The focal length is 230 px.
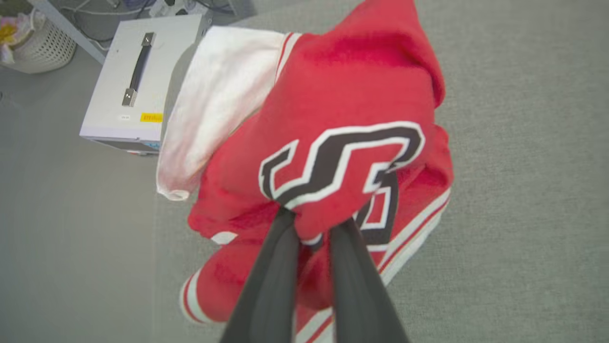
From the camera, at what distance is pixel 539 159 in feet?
0.584

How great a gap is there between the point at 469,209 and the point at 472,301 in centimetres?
6.9

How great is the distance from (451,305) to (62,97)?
1239 mm

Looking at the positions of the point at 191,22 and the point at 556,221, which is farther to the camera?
the point at 191,22

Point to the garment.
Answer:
(342,119)

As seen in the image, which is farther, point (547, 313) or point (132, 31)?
point (132, 31)

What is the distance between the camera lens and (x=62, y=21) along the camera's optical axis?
0.619 metres

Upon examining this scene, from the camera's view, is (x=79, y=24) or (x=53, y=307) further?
(x=79, y=24)

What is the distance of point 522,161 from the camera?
0.180m

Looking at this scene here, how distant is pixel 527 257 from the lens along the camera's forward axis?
16.6 cm

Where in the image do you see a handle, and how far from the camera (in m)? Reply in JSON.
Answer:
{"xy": [138, 75], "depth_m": 0.536}

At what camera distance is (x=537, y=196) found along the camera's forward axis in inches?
6.80

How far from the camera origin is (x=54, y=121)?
0.795 m

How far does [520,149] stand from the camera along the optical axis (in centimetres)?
18.2

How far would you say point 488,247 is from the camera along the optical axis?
0.565 ft

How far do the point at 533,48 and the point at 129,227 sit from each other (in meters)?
0.895

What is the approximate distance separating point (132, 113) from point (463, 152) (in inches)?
24.39

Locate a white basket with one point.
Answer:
(37, 48)

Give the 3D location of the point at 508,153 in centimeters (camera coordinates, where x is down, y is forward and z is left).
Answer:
(-0.8, 18.3, -16.7)

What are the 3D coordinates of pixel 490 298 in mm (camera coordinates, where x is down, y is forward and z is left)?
(101, 166, -140)
